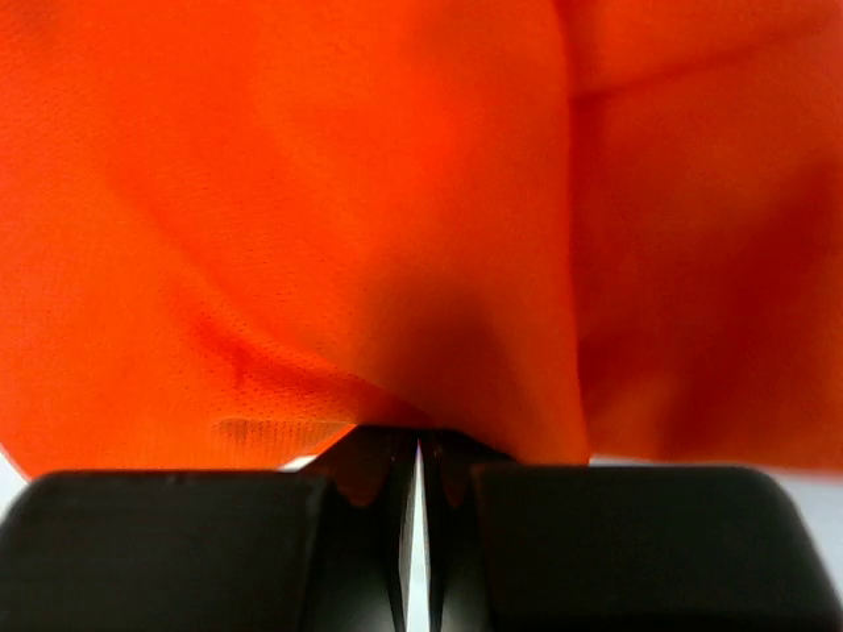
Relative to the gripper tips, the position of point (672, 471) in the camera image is lower.
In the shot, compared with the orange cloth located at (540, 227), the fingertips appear lower.
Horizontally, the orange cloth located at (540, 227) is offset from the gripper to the right.
